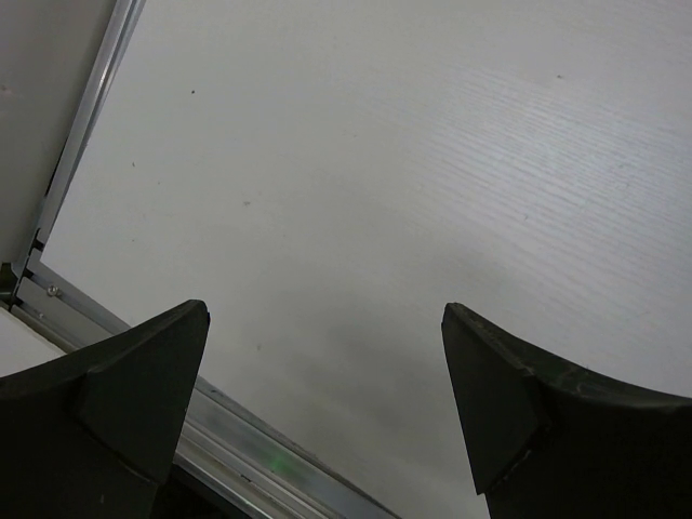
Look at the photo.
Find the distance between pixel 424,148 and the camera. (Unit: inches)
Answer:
Around 10.7 in.
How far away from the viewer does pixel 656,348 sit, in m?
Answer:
Somewhere near 0.239 m.
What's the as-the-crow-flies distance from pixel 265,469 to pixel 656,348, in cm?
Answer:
27.7 cm
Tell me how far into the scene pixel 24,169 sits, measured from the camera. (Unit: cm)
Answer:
Close to 38.4 cm.
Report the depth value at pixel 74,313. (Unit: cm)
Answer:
I'd say 37.7 cm.
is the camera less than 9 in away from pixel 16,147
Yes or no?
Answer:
No.
